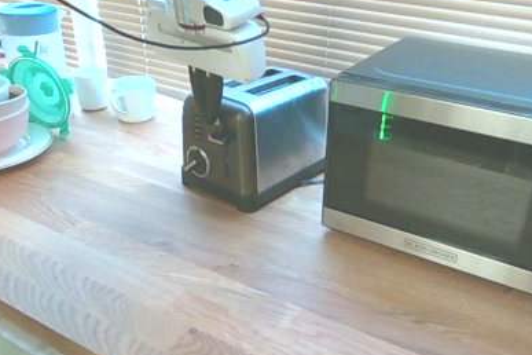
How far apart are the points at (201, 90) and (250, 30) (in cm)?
14.8
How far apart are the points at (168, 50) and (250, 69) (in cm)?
15.9
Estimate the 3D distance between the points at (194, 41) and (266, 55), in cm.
10.5
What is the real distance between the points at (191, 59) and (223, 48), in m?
0.07
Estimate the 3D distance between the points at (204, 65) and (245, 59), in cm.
8.8
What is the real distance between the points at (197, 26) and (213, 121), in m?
0.16
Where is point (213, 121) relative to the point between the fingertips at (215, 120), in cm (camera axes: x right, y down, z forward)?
-0.1, 0.4, -1.4
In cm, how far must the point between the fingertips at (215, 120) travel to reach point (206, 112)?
2.2
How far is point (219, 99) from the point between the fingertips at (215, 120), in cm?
4.3
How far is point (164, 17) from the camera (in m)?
0.77
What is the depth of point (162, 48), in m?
0.80
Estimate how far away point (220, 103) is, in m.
0.82
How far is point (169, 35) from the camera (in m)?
0.78
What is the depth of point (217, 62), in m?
0.74
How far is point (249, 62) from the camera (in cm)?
70.4
